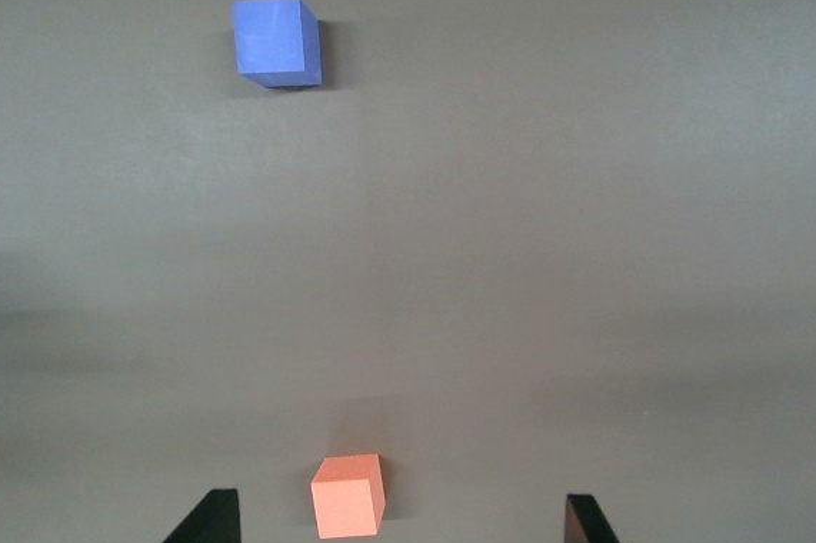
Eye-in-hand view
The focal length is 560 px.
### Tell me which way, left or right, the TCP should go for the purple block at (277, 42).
left

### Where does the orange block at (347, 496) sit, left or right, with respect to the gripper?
left

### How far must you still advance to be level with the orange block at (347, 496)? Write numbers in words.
thirty-seven centimetres

